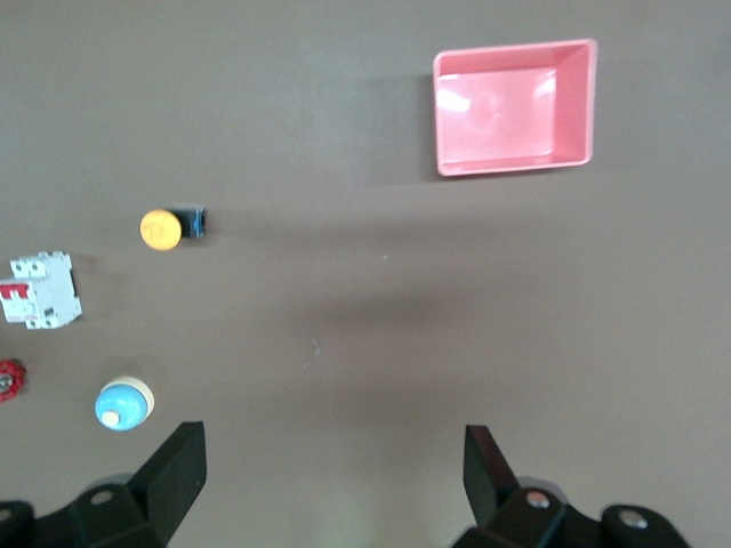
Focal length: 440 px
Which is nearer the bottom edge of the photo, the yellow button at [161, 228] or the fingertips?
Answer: The fingertips.
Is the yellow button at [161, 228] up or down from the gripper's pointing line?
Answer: Up.
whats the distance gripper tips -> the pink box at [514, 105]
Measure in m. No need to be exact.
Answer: 0.43 meters.
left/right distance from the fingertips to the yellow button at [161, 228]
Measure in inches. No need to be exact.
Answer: Left: 7 inches.
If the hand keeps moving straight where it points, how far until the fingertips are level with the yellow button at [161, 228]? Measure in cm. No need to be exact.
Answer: 28 centimeters.
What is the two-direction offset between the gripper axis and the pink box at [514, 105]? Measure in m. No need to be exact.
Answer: Right: 0.17 meters, then up: 0.21 meters.
